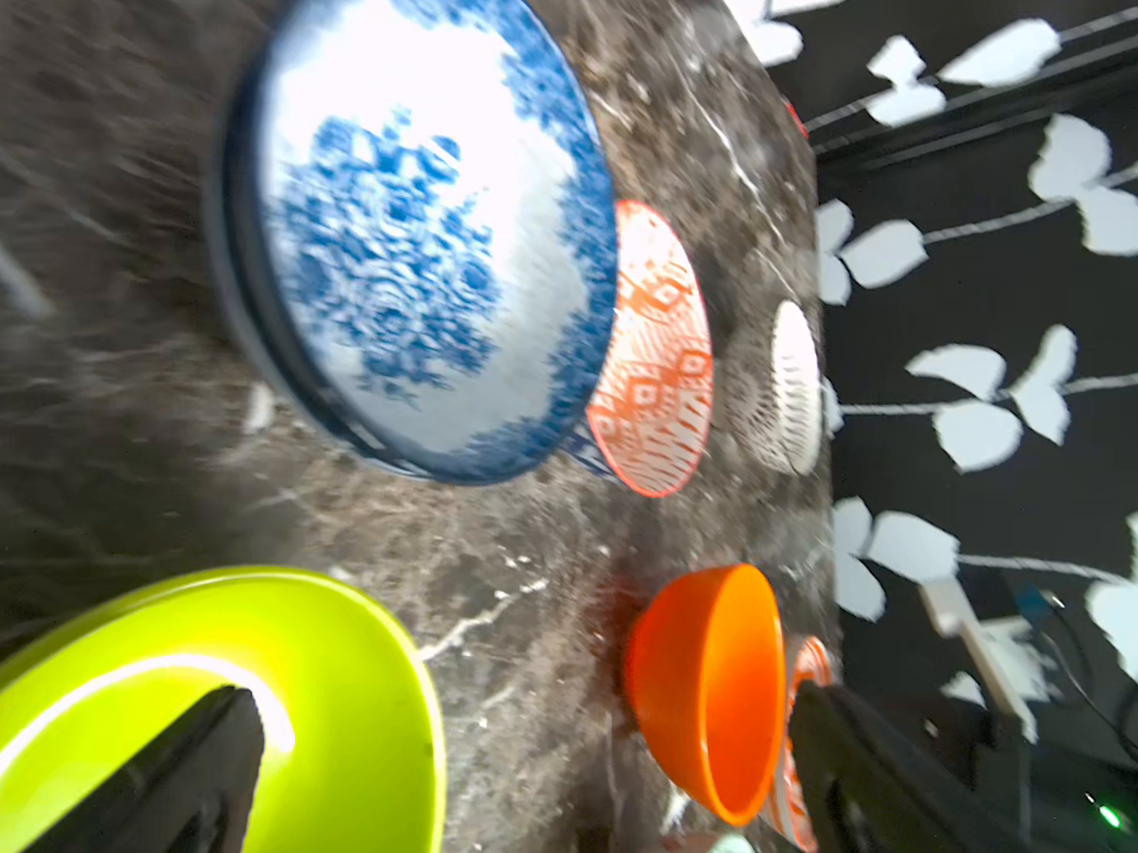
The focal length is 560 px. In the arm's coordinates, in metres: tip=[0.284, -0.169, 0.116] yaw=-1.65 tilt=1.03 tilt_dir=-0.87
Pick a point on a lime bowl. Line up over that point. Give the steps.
Lime bowl: pixel (350, 726)
Going straight down, the gripper lands at: (325, 650)
Error right in the image ≈ 0.014 m
Error up in the image ≈ -0.022 m
Image right, in the arm's axes = (cos(yaw), sin(yaw)) = (cos(-1.65), sin(-1.65)) = (-0.079, -0.997)
Image up, in the arm's axes = (-sin(yaw), cos(yaw)) = (0.997, -0.079)
Move = error right × image right + error up × image up = 0.014 × (-0.079, -0.997) + (-0.022) × (0.997, -0.079) = (-0.023, -0.012) m
Goal = tip + move = (0.284, -0.169) + (-0.023, -0.012) = (0.261, -0.181) m
Length of the move = √((-0.023)² + (-0.012)²) = 0.026 m
Lined up to begin with (within 0.02 m)? 0.026 ≥ 0.02, so no
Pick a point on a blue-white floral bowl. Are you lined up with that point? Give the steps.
Blue-white floral bowl: pixel (424, 209)
Going straight down, the gripper lands at: (325, 650)
Error right in the image ≈ 0.028 m
Error up in the image ≈ 0.120 m
Image right, in the arm's axes = (cos(yaw), sin(yaw)) = (cos(-1.65), sin(-1.65)) = (-0.079, -0.997)
Image up, in the arm's axes = (-sin(yaw), cos(yaw)) = (0.997, -0.079)
Move = error right × image right + error up × image up = 0.028 × (-0.079, -0.997) + 0.120 × (0.997, -0.079) = (0.117, -0.037) m
Goal = tip + move = (0.284, -0.169) + (0.117, -0.037) = (0.401, -0.206) m
Length of the move = √(0.117² + (-0.037)²) = 0.123 m
Lined up (within 0.02 m)? 0.123 ≥ 0.02, so no
